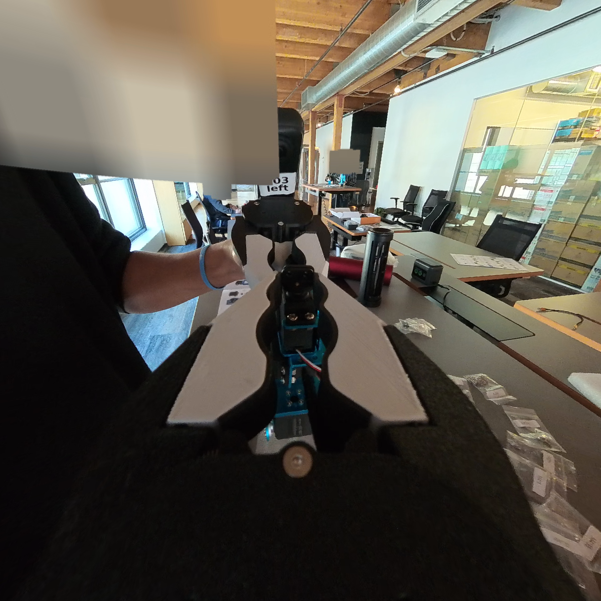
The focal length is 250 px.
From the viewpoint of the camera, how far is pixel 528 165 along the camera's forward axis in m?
3.674

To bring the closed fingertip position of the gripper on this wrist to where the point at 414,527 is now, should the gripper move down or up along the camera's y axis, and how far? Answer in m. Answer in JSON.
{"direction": "down", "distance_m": 0.054}

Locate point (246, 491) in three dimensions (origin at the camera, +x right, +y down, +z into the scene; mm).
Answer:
(-10, 36, 47)

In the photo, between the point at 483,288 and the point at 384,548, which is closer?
the point at 384,548

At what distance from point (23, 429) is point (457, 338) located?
0.602 meters

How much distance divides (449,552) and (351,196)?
4.788 m

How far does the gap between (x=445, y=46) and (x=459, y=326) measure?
5327 mm

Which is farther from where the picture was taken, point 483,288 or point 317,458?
point 483,288

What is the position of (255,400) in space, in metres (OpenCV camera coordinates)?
(-0.012, 0.027, 0.068)

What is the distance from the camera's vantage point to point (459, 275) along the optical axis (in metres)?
1.645

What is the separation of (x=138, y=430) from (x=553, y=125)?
17.348ft

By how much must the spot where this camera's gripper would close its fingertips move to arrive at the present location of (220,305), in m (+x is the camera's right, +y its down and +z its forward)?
(-0.193, 0.028, 0.458)

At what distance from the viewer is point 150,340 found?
2255 mm

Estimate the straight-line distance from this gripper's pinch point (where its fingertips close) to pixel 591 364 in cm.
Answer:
60.1

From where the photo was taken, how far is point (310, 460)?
5.2cm

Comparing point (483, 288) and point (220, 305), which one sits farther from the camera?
point (483, 288)

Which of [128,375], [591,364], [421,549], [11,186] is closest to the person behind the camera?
[421,549]

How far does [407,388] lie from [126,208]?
187.92 inches

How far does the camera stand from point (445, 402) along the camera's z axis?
6.7 centimetres

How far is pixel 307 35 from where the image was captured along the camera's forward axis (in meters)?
3.932

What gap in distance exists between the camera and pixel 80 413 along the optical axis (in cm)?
21.1

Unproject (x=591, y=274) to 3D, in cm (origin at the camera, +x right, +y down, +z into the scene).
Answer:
(359.1, -31.9, 311.2)

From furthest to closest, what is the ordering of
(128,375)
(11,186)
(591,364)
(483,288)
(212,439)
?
(483,288), (591,364), (128,375), (11,186), (212,439)

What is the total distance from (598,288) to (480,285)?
1.036 metres

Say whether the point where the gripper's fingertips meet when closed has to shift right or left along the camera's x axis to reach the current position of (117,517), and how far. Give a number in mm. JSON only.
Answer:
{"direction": "left", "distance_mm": 31}

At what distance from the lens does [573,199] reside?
3.224m

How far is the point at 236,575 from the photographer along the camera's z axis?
0.038m
